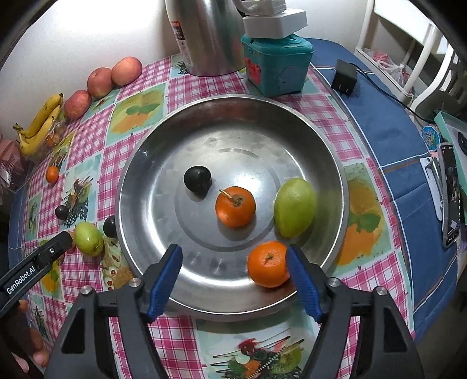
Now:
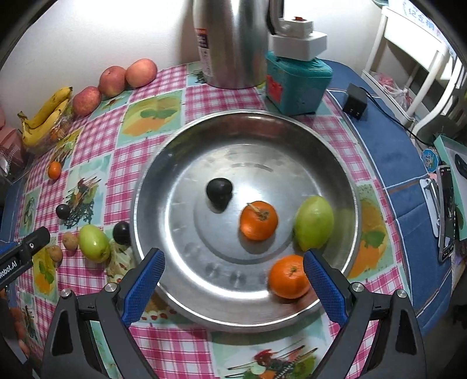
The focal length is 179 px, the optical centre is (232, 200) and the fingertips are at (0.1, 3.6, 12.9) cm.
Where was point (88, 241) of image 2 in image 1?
[82, 237]
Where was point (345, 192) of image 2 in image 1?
[330, 172]
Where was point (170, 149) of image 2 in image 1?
[150, 142]
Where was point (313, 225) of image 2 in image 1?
[291, 210]
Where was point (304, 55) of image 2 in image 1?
[277, 33]
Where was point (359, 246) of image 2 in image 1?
[346, 232]
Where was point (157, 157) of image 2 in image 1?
[138, 152]
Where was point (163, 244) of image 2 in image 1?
[147, 235]
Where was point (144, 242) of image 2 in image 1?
[129, 234]
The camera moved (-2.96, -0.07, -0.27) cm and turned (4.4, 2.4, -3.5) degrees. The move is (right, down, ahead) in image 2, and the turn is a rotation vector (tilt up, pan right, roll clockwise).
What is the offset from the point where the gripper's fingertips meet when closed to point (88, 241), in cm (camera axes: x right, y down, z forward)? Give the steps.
Match in image 1: (82, 237)
Lens distortion: too large to triangulate
Depth: about 14.6 cm
Right of the camera: about -15.9 cm
Down from the camera: about 4.5 cm
Offset = (right, down, depth) - fingertips = (-15.9, 4.5, 14.6) - (0.1, 3.6, 12.9) = (-16.0, 0.9, 1.7) cm
Would the fingertips close on that exact spot? no
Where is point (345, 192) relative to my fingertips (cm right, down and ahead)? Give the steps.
Match in image 1: (330, 172)
Lens distortion: too large to triangulate
Depth: about 16.4 cm
Right of the camera: about 12.0 cm
Down from the camera: about -0.9 cm
Offset = (right, down, depth) - fingertips = (12.0, -0.9, 16.4) - (0.1, 3.6, 12.9) = (11.9, -4.5, 3.5) cm
Would the fingertips close on that exact spot? no
